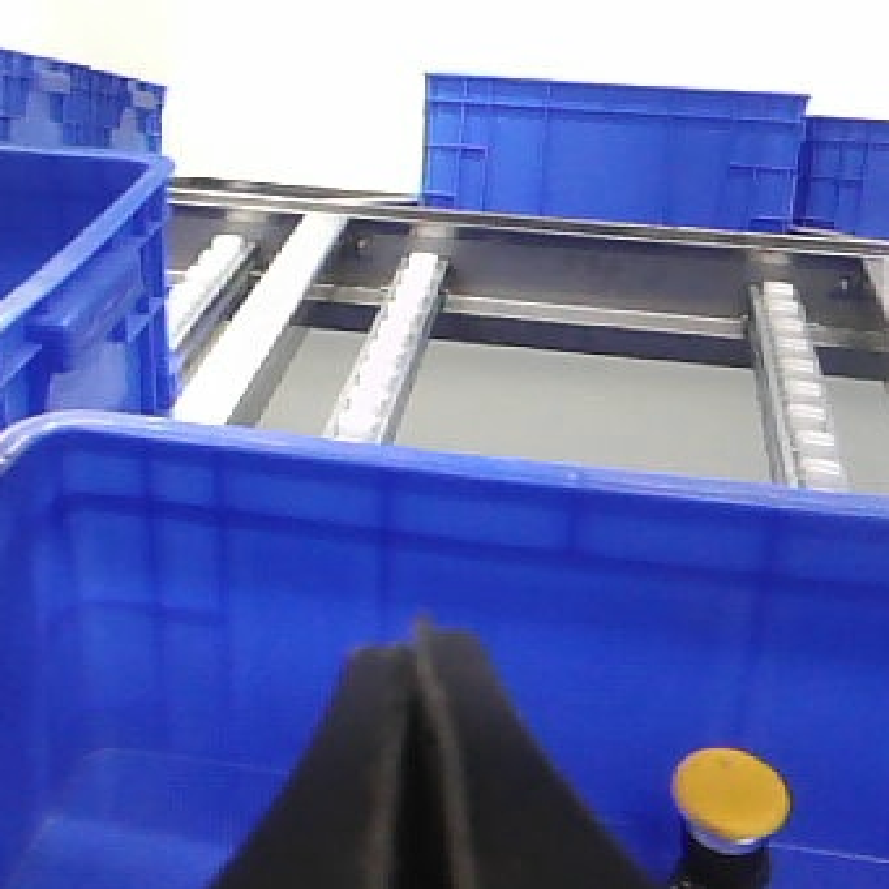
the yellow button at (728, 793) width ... 3.8 cm
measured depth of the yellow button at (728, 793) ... 42.8 cm
